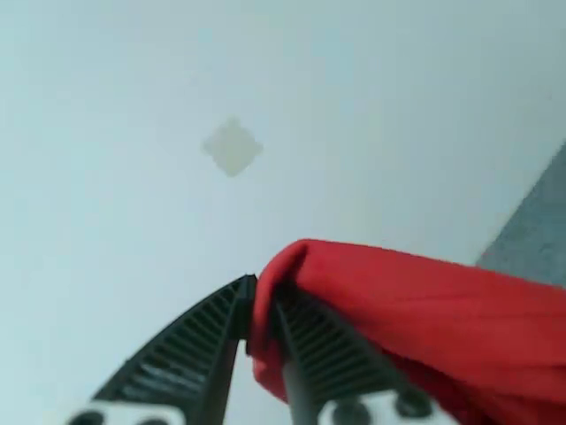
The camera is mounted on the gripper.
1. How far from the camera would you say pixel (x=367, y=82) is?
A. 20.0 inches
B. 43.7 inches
A
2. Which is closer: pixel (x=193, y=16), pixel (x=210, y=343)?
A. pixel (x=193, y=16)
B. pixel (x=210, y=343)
B
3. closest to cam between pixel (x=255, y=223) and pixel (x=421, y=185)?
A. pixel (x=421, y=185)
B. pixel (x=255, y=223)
B
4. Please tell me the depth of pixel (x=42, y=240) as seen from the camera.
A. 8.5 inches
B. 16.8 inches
B
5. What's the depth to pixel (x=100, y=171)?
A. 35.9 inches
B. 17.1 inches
B
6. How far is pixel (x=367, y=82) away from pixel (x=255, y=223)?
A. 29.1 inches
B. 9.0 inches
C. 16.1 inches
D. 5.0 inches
B
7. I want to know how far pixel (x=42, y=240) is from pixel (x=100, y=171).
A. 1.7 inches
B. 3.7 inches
B
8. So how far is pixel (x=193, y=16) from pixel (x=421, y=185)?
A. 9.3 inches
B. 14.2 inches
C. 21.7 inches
B
